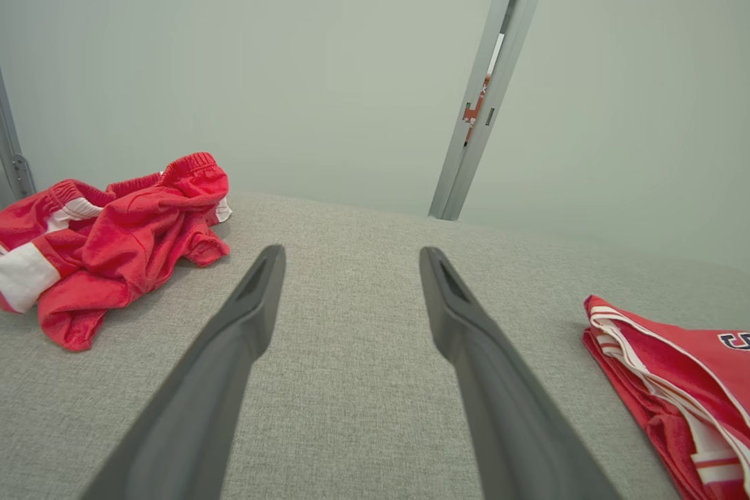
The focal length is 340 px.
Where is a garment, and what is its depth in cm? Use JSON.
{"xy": [80, 248], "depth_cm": 24.7}
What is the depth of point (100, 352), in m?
0.222
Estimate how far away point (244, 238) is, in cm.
36.0
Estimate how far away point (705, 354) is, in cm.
25.5
